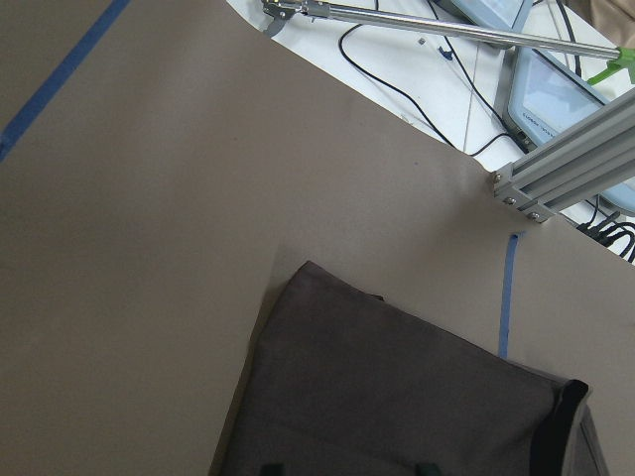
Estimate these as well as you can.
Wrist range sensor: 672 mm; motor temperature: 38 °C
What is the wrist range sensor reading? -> 672 mm
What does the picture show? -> A folded dark cloth lies on a brown surface marked with blue strips, with metal bars and black cables near the top right.
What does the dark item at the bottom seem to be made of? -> It seems to be made of fabric.
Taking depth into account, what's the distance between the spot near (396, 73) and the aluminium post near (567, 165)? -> 0.302 m.
